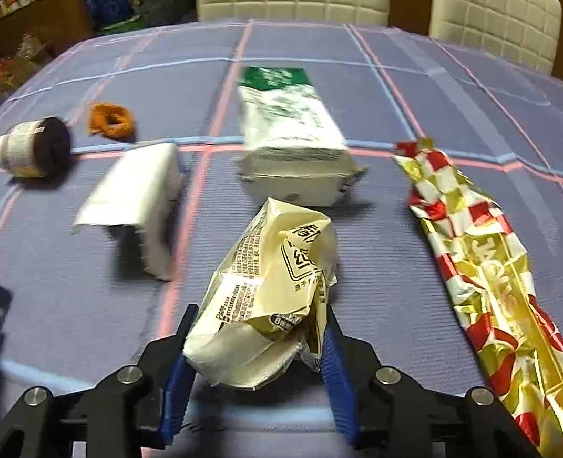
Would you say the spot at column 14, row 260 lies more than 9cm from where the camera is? yes
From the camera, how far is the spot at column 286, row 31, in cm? 40.4cm
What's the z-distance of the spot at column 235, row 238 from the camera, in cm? 16.6cm
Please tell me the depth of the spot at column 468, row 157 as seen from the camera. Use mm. 222mm
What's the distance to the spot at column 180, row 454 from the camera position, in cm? 9.8cm
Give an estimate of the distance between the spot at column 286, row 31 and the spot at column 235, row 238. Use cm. 37.5cm
